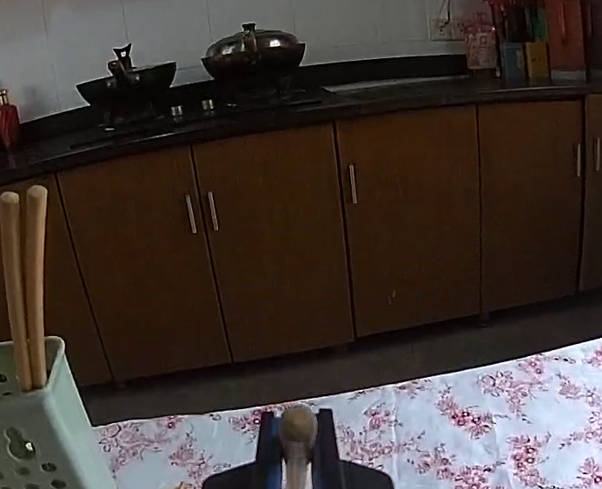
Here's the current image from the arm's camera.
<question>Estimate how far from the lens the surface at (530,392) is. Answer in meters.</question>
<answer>~0.411 m</answer>
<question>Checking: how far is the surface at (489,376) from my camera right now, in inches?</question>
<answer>~17.3 in</answer>
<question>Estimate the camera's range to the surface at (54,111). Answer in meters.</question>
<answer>~1.762 m</answer>
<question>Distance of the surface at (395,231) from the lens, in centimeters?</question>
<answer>~149.2 cm</answer>
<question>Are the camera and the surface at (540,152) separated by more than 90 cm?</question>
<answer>yes</answer>
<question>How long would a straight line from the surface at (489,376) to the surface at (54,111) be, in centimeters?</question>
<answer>~180.2 cm</answer>
